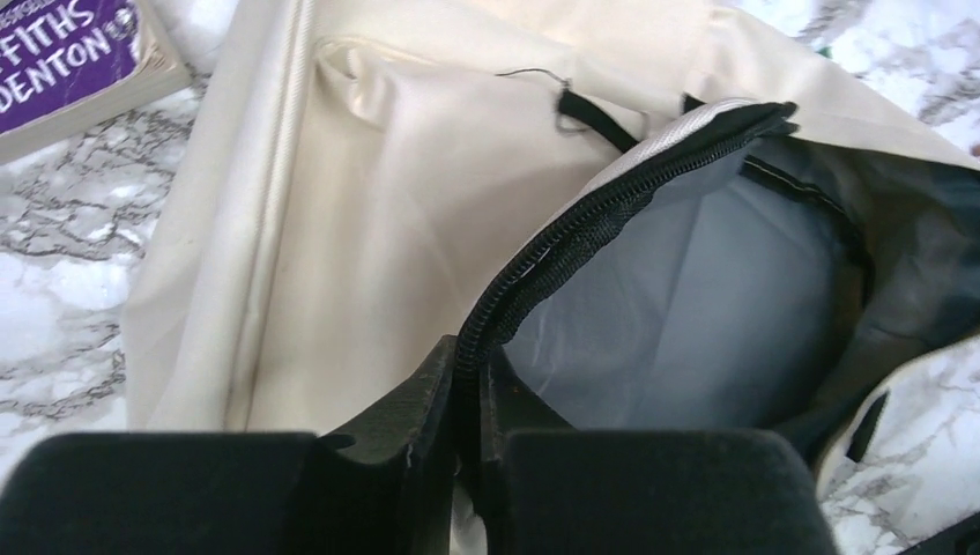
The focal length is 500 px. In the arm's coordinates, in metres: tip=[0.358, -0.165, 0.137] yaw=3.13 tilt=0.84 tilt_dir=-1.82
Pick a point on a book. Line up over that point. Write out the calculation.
Book: pixel (90, 58)
Spot straight below the gripper: (430, 312)
Offset right in the image: about -0.132 m
Offset up in the image: about 0.103 m
Image right, in the arm's axes = (cos(yaw), sin(yaw)) = (cos(3.13), sin(3.13)) = (-1.000, 0.012)
Image up, in the arm's axes = (-sin(yaw), cos(yaw)) = (-0.012, -1.000)
Move = offset right * image right + offset up * image up = -0.132 * (-1.000, 0.012) + 0.103 * (-0.012, -1.000) = (0.131, -0.105) m
New position = tip + move = (0.358, -0.165) + (0.131, -0.105) = (0.489, -0.270) m
Distance to move = sqrt(0.131^2 + (-0.105)^2) = 0.168 m
Lined up before the move (within 0.02 m)? 0.168 >= 0.02, so no
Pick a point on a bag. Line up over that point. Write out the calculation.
Bag: pixel (712, 280)
Spot straight below the gripper: (430, 312)
Offset right in the image: about 0.155 m
Offset up in the image: about 0.013 m
Image right, in the arm's axes = (cos(yaw), sin(yaw)) = (cos(3.13), sin(3.13)) = (-1.000, 0.012)
Image up, in the arm's axes = (-sin(yaw), cos(yaw)) = (-0.012, -1.000)
Move = offset right * image right + offset up * image up = 0.155 * (-1.000, 0.012) + 0.013 * (-0.012, -1.000) = (-0.155, -0.011) m
New position = tip + move = (0.358, -0.165) + (-0.155, -0.011) = (0.203, -0.176) m
Distance to move = sqrt((-0.155)^2 + (-0.011)^2) = 0.155 m
Lined up before the move (within 0.02 m)? 0.155 >= 0.02, so no
